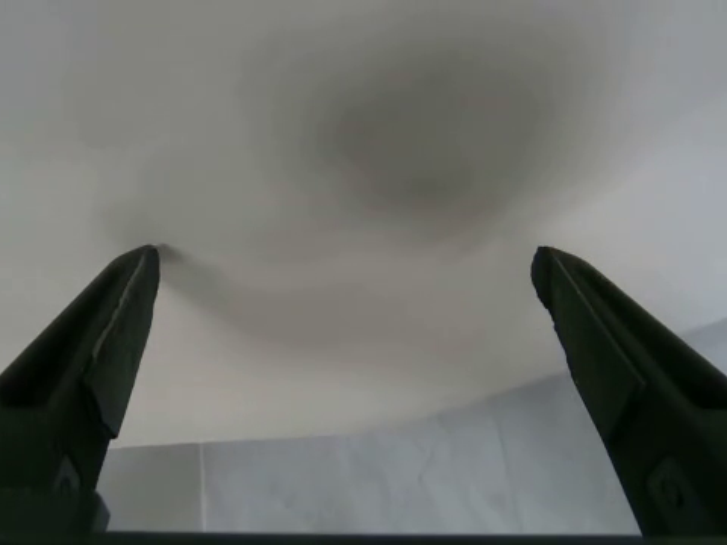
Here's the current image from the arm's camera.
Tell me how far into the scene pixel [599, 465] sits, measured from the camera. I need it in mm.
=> About 571 mm.
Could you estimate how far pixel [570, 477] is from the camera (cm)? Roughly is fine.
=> About 58 cm.
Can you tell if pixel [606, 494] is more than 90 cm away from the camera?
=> No.
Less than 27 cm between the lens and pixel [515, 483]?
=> No.
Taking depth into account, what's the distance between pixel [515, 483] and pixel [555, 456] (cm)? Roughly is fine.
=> About 6 cm.
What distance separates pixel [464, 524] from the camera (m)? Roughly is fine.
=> About 0.63 m.
